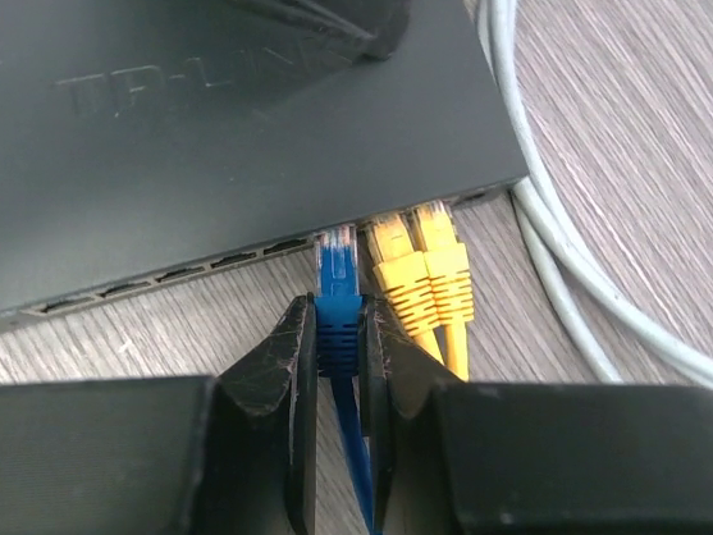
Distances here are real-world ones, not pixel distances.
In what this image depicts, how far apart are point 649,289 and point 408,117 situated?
0.108 m

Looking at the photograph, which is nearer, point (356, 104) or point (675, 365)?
point (356, 104)

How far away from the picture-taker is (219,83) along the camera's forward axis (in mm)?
132

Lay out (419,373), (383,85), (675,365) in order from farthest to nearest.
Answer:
(675,365), (383,85), (419,373)

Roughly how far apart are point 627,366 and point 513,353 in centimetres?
4.2

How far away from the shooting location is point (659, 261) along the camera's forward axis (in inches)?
6.99

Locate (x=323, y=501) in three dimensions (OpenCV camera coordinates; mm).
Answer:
(-10, 68, 147)

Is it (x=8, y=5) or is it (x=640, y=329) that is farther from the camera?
(x=640, y=329)

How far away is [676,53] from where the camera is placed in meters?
0.192

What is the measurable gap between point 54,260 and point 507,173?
0.398 ft

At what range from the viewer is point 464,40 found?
0.145 metres

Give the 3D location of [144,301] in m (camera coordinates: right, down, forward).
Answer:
(-0.062, 0.010, 0.146)

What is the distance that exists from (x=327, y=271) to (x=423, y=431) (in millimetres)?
95

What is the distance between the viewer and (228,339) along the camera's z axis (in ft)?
0.487

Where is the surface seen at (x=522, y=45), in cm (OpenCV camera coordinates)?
(6.1, -8.2, 18.1)

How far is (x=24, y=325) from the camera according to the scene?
13.7 centimetres

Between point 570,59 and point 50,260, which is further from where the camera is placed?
point 570,59

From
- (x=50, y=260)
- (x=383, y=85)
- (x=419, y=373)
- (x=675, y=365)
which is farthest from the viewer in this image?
(x=675, y=365)

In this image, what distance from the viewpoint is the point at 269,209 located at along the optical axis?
129 millimetres

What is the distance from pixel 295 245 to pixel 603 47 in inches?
5.63

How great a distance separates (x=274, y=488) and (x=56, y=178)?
3.95 inches

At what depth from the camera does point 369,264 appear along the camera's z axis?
15.6cm

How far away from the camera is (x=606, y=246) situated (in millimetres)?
175
